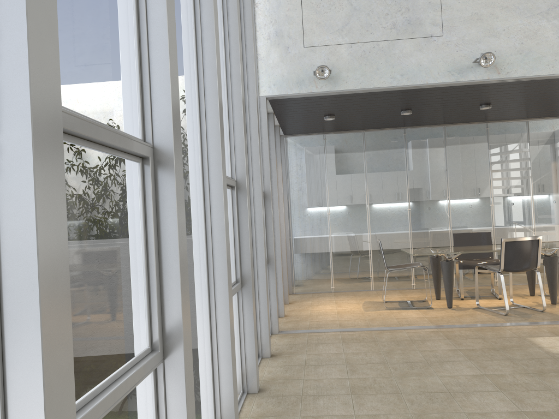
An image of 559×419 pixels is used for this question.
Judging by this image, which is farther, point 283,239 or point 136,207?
point 283,239

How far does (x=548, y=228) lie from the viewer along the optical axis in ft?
25.8

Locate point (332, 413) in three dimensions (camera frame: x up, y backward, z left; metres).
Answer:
(-1.35, -3.20, -0.35)

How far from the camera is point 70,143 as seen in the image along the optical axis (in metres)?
1.29

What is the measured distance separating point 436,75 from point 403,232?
3.30 m

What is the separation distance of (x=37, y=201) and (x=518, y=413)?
316cm

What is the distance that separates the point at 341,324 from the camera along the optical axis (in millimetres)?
5735

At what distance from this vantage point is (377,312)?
6345mm

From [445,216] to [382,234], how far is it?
106 centimetres

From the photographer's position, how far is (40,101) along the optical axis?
958 millimetres

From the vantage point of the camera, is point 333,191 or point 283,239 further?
point 333,191

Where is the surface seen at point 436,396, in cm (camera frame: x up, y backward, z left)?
(-131, -339, -110)

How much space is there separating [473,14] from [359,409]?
4.36 m

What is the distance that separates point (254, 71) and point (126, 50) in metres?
2.98

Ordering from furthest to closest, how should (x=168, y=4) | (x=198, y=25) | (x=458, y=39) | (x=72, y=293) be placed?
(x=458, y=39), (x=198, y=25), (x=168, y=4), (x=72, y=293)

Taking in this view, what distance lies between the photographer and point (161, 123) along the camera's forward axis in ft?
6.04

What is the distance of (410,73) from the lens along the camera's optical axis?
537 centimetres

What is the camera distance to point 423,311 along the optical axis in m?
6.22

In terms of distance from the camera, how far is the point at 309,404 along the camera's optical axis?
3.37m

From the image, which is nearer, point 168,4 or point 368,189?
point 168,4

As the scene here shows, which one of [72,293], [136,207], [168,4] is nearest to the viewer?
[72,293]

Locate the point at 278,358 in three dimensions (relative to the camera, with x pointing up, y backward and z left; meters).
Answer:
(-1.39, -4.50, 0.01)

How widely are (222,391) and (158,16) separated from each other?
1.98m
